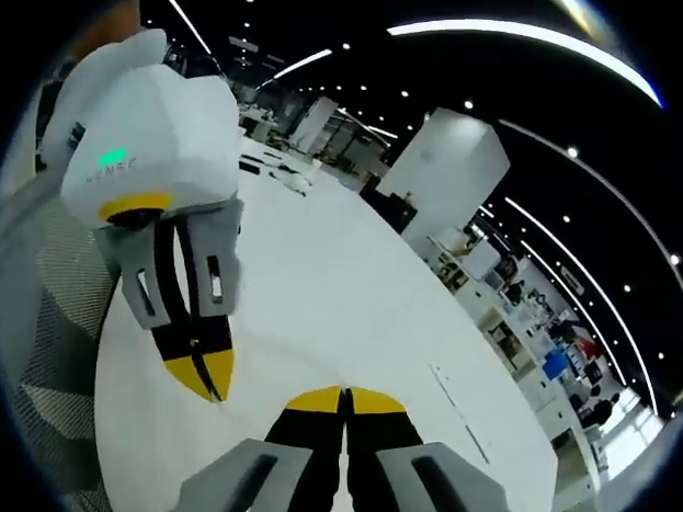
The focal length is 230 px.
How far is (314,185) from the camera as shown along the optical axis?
3.780 ft

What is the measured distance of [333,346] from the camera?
350mm

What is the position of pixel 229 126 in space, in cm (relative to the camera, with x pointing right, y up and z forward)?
(-4.6, 5.5, 7.7)

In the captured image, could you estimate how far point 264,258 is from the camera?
0.433 metres

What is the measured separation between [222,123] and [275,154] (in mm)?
1418

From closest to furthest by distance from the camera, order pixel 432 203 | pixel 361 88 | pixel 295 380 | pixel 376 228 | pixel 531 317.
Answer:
pixel 295 380 < pixel 376 228 < pixel 531 317 < pixel 432 203 < pixel 361 88

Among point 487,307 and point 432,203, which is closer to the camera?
point 487,307

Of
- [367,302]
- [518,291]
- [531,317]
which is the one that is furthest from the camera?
[518,291]

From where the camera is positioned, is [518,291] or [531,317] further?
[518,291]

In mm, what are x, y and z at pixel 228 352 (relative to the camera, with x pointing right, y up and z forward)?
(-71, -59, 123)

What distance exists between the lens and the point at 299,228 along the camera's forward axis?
632 millimetres

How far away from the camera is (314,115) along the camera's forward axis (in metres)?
5.189

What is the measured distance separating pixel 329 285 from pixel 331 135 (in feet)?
19.665

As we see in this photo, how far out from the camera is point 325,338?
35.5cm

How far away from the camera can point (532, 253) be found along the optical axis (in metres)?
4.667

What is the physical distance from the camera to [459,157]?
2387 millimetres

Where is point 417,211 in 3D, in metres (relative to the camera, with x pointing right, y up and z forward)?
(0.915, 0.556, 2.676)

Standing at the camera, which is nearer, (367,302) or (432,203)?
(367,302)

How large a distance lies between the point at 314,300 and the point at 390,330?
0.626ft

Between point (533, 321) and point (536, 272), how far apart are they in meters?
4.528

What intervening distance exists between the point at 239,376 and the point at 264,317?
108mm

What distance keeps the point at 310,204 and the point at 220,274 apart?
77.3 centimetres

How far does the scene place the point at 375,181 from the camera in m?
3.359
